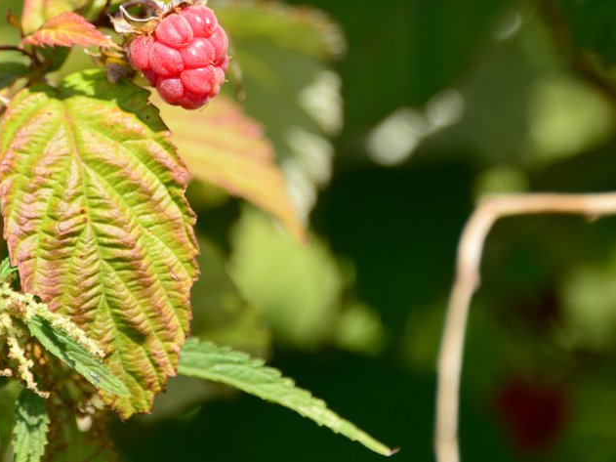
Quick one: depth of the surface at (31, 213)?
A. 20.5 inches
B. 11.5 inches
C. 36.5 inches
B. 11.5 inches
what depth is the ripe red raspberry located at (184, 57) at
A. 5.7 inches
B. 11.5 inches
B. 11.5 inches
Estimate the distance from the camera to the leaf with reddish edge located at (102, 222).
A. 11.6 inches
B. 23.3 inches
A. 11.6 inches
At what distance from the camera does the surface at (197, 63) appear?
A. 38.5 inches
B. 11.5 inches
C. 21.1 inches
B. 11.5 inches
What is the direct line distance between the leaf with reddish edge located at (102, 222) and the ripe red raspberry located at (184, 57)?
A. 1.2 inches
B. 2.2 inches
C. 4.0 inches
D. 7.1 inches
A. 1.2 inches
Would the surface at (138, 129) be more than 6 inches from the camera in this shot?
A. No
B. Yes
B. Yes
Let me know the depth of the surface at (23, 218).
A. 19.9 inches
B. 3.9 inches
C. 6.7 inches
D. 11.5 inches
D. 11.5 inches
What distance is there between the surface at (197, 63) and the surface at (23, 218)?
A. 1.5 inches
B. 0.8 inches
A. 1.5 inches
